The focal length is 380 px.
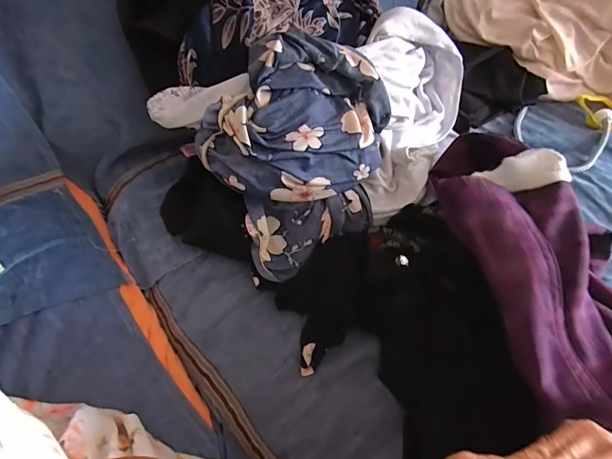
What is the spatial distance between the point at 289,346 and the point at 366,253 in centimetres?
12.0

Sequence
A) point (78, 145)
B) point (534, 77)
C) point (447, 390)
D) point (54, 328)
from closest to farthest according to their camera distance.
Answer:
point (447, 390) < point (54, 328) < point (78, 145) < point (534, 77)

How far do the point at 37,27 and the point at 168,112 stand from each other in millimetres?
205

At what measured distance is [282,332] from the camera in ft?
1.281

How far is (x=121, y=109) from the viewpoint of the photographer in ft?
1.542

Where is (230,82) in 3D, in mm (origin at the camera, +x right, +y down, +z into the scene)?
(-82, -160, 416)

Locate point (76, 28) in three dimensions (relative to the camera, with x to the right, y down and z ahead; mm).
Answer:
(-273, -239, 455)

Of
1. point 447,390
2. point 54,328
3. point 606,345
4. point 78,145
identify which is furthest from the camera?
point 78,145

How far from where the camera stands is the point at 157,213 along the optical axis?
1.513 ft

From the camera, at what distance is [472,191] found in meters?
0.332

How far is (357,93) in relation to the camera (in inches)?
15.52

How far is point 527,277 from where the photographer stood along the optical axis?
0.907ft

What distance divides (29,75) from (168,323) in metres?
0.343

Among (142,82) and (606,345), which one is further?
(142,82)

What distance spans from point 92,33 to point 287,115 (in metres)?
0.276

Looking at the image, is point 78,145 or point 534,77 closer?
point 78,145

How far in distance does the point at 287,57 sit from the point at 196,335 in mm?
301

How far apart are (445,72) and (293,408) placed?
0.442 metres

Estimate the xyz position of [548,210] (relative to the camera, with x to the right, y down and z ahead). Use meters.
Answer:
(0.212, -0.017, 0.335)

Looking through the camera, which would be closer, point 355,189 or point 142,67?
point 355,189

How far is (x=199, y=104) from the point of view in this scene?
41.3 cm

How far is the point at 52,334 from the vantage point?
15.81 inches

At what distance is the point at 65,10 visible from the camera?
0.453 metres
